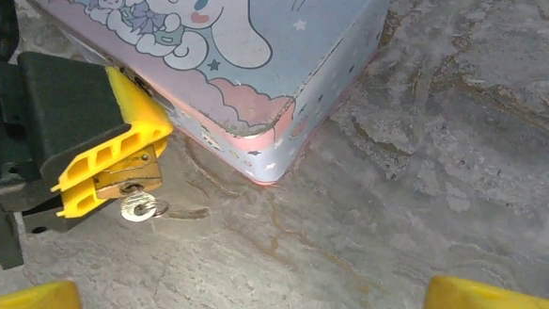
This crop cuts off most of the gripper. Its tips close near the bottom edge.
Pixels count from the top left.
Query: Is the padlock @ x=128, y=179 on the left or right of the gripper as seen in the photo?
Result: left
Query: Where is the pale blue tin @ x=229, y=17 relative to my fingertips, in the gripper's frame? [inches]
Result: left: 0.4, up: 2.3, forward: 4.4
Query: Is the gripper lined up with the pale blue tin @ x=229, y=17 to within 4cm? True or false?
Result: false
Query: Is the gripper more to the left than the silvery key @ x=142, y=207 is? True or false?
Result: false
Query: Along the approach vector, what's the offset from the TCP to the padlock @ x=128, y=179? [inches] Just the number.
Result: 3.0
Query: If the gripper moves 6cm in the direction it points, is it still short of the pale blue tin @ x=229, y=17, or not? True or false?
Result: true
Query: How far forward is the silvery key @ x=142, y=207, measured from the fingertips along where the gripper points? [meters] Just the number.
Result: 0.071
